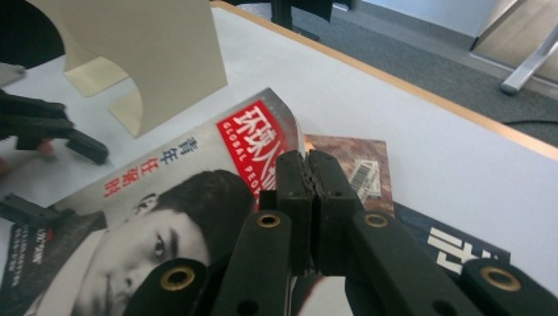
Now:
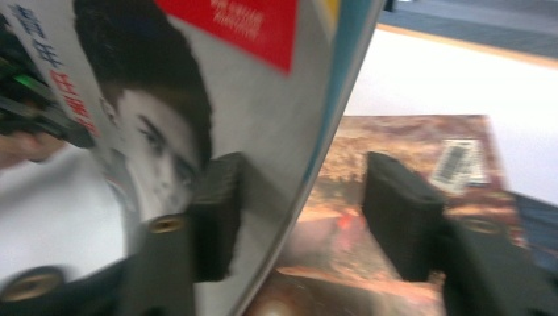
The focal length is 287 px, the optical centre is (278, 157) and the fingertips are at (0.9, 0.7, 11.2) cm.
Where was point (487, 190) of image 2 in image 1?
[381, 201]
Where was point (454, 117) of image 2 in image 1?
[363, 141]
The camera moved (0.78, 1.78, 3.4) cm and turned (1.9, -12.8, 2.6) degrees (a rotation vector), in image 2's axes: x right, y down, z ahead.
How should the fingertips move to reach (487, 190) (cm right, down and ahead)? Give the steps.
Match in image 1: (381, 201)
Lens distortion: small, but the point shifts too little to triangulate reliably
Depth: about 16.8 cm
Right of the camera: about 12.4 cm
Down from the camera: about 1.9 cm
Offset = (right, down, depth) - fingertips = (12.4, 1.9, 16.8) - (0.9, 0.7, 11.2) = (11.5, 1.2, 5.6) cm
Between the fingers? no
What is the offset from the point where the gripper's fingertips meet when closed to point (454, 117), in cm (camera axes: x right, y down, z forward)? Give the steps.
Match in image 1: (363, 141)
Lens distortion: small
Without the rotation = (363, 141) rotated by (-1.9, 12.8, -2.6) degrees = (438, 144)
Disparity in y = 144 - 117 = 27 px
Pixels from centre = 144 - 157 = -13 px
Depth = (focal length * move down - pixels from centre * move ahead) / disparity = (287 * 1.78 - (-13) * 3.4) / 27 = (510.86 - (-44.2)) / 27 = 555.06 / 27 = 20.6 cm
Right of the camera: about 12.8 cm
Down from the camera: about -2.9 cm
Offset = (right, down, depth) - fingertips = (12.8, -2.9, 20.6) - (0.9, 0.7, 11.2) = (11.9, -3.6, 9.4) cm
Between the fingers? no
